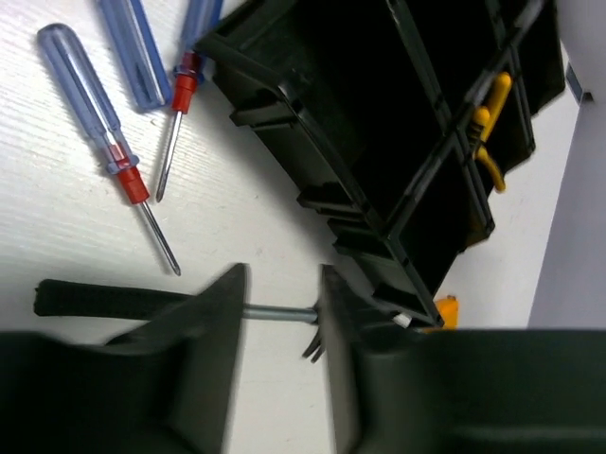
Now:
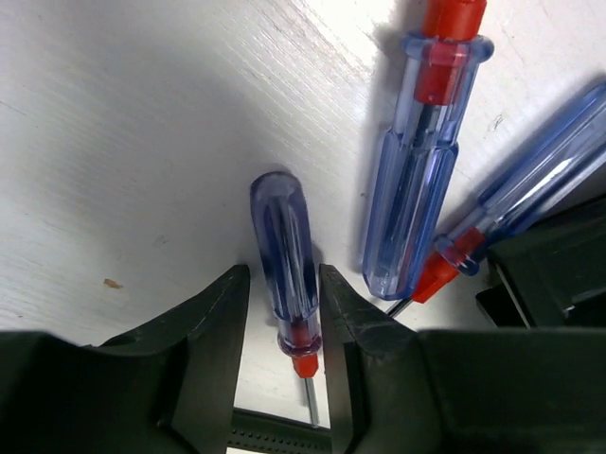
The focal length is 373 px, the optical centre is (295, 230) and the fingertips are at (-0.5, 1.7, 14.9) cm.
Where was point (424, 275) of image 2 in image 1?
[176, 93]
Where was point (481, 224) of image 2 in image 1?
[189, 48]
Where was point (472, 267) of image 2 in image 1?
[200, 74]
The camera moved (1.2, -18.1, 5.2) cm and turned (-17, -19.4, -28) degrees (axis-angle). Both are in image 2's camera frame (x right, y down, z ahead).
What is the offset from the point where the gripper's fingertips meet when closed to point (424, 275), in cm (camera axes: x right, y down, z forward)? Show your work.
Same point in image 1: (176, 93)
Lens distortion: small
Corrected for the turn = (176, 93) rotated by (17, 19.4, 28) degrees = (413, -62)
Shift in y = -62 - 275 = -337 px
Pixels from centre = -62 - 230 = -292 px
Depth = (focal length * move down - pixels from centre * move ahead) / shift = (373 * (-18.1) - (-292) * 5.2) / (-337) = (-6751.3 - (-1518.4)) / (-337) = -5232.9 / (-337) = 15.5 cm
Right of the camera = (x - centre x) * depth / focal length = (424 - 295) * 15.5 / 373 = 5.4 cm
Down from the camera = (y - centre y) * depth / focal length = (275 - 230) * 15.5 / 373 = 1.9 cm
From the fingertips = (right, down, depth) - fingertips = (5.4, 1.9, 15.5) - (-0.5, 1.7, 14.9) = (5.9, 0.2, 0.6) cm
Is that point where the fingertips would close? no
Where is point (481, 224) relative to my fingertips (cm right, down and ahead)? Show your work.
Same point in image 1: (189, 48)
Lens distortion: small
Corrected for the turn = (189, 48) rotated by (17, 19.4, 28) degrees = (457, -120)
Shift in y = -120 - 224 = -344 px
Pixels from centre = -120 - 230 = -350 px
Depth = (focal length * move down - pixels from centre * move ahead) / shift = (373 * (-18.1) - (-350) * 5.2) / (-344) = (-6751.3 - (-1820)) / (-344) = -4931.3 / (-344) = 14.3 cm
Right of the camera = (x - centre x) * depth / focal length = (481 - 295) * 14.3 / 373 = 7.1 cm
Down from the camera = (y - centre y) * depth / focal length = (224 - 230) * 14.3 / 373 = -0.2 cm
From the fingertips = (right, down, depth) - fingertips = (7.1, -0.2, 14.3) - (-0.5, 1.7, 14.9) = (7.6, -1.9, -0.6) cm
Is that point where the fingertips would close? no
